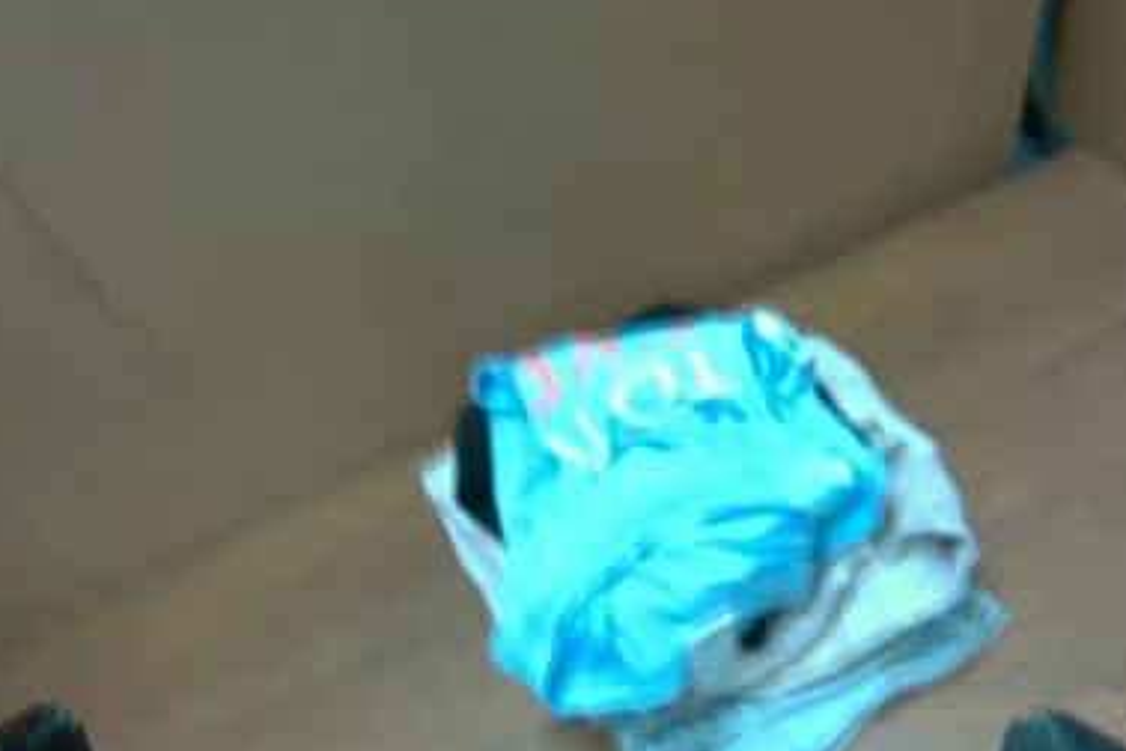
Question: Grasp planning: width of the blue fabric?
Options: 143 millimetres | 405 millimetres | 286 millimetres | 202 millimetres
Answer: 202 millimetres

